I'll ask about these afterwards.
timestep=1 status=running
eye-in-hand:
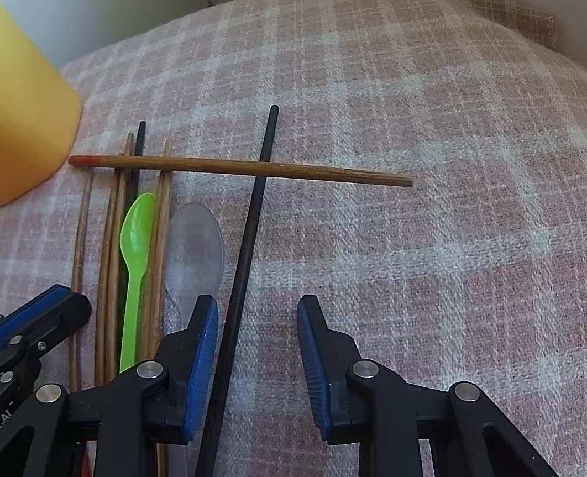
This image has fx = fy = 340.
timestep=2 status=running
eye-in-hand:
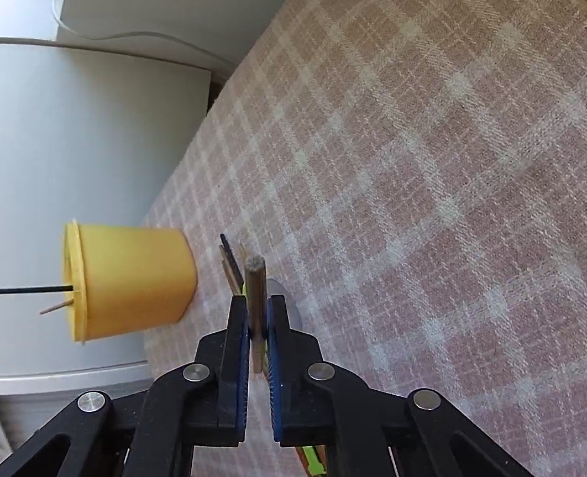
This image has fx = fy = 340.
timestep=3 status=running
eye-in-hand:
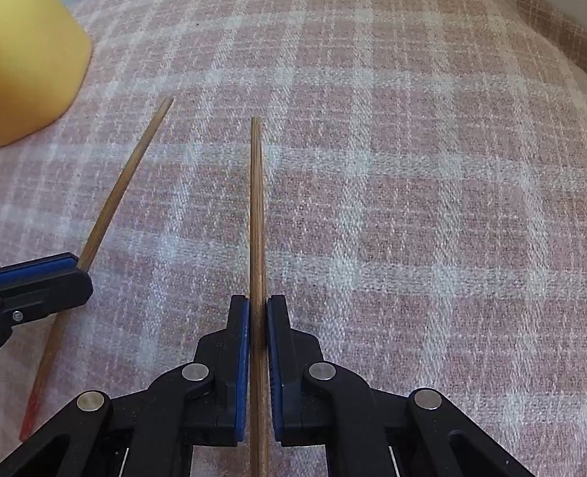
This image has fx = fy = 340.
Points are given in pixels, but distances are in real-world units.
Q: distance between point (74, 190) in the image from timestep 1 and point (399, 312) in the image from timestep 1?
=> 20.8 centimetres
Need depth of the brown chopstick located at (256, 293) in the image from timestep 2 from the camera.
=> 10.7 centimetres
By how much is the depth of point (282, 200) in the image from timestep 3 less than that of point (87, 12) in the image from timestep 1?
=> 19.6 centimetres
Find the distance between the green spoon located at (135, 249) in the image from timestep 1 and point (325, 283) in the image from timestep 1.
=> 9.3 centimetres
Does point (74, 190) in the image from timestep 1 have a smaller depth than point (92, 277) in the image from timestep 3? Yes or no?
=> no
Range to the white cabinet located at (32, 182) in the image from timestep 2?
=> 43.8 centimetres
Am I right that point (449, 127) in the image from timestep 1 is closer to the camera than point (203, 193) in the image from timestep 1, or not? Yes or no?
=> yes
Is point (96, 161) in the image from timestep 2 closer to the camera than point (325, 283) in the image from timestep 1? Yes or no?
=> no
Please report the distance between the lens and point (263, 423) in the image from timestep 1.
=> 11.9 centimetres
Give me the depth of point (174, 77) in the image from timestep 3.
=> 17.7 centimetres
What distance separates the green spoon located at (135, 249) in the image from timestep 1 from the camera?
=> 15.4 centimetres
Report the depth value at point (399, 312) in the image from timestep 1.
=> 12.1 centimetres
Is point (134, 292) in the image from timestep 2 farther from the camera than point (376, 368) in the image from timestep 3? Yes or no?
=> yes
